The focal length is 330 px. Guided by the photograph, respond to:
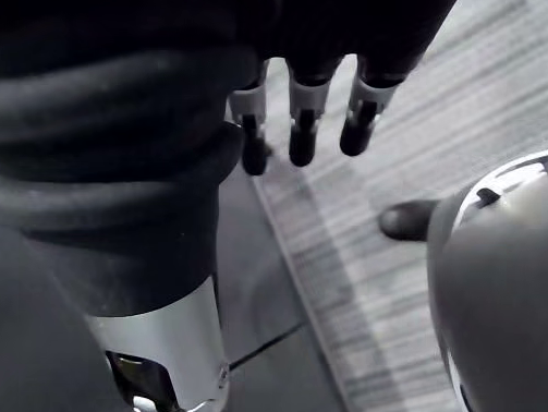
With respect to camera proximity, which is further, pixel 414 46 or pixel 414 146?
pixel 414 146

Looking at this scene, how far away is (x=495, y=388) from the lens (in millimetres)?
119

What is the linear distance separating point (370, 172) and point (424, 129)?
11.8cm

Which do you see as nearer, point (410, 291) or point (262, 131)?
point (262, 131)

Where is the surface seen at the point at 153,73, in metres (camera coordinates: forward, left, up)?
(0.045, 0.016, 0.017)

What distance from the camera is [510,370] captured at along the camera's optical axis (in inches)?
4.47

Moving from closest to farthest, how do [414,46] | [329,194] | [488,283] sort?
[414,46]
[488,283]
[329,194]

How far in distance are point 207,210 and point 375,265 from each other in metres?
0.59

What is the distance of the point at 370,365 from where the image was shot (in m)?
0.59

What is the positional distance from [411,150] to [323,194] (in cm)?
18.4

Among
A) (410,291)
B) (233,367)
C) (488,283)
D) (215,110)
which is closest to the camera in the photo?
(215,110)

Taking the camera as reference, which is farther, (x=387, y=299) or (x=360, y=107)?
(x=387, y=299)

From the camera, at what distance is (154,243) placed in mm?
59

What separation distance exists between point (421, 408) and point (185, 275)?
0.65m

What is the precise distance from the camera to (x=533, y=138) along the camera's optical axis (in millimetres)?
508

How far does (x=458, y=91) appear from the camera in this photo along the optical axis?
56.5 cm

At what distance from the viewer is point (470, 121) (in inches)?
21.74

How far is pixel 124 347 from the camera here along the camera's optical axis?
67 millimetres

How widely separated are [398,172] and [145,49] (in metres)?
0.61

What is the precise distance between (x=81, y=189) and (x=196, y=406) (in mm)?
59

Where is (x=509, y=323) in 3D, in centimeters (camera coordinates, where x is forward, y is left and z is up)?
(11.8, -8.7, -4.3)

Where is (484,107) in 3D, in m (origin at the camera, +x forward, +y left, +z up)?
(0.544, -0.351, 0.165)

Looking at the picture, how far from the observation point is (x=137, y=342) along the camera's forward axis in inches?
2.63
